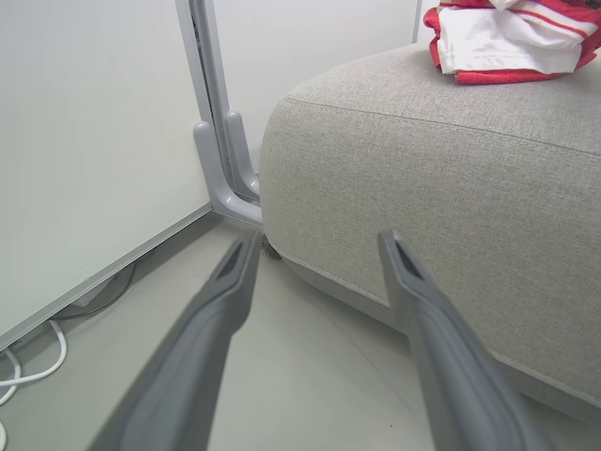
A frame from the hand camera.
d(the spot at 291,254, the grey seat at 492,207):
28 centimetres
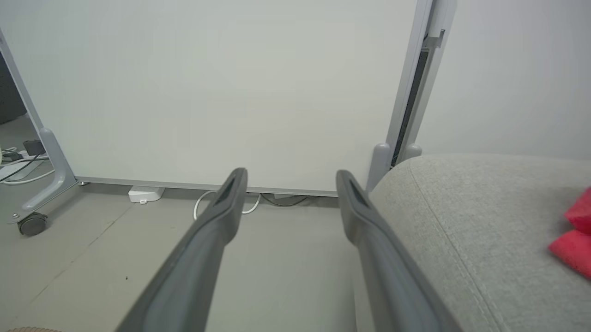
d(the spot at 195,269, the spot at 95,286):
64 centimetres
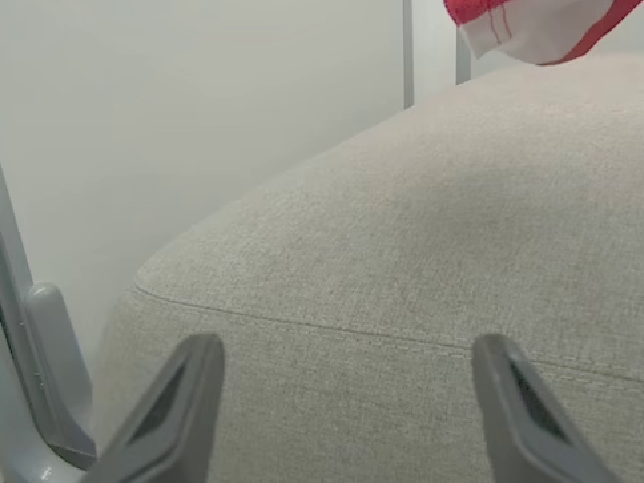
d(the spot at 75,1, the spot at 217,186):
31 centimetres
